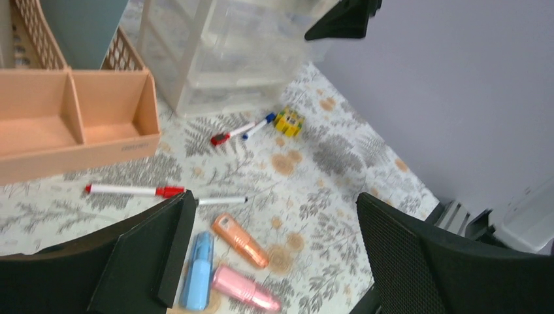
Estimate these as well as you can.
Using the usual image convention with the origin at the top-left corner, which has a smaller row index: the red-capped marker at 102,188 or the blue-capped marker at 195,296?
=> The red-capped marker
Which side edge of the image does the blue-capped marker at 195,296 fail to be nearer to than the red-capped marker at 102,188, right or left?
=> Left
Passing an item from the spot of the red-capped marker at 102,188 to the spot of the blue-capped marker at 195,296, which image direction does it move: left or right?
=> Right
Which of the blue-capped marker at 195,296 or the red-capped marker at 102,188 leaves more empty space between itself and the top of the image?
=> The blue-capped marker
